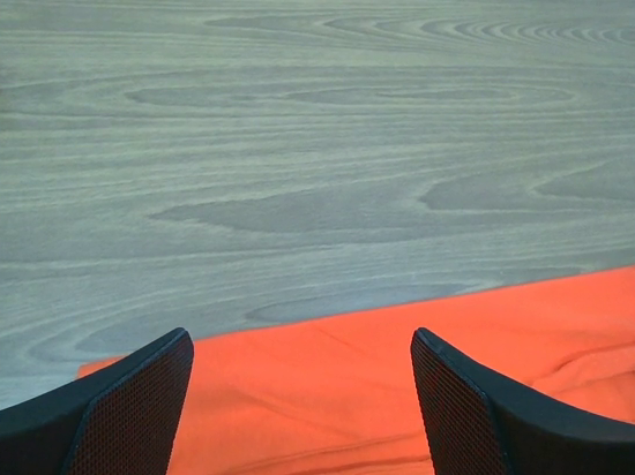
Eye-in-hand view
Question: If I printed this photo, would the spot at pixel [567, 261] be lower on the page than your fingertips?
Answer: No.

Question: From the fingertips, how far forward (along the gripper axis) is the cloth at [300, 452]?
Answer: 0.7 centimeters.

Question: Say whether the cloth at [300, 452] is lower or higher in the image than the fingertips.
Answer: Lower.

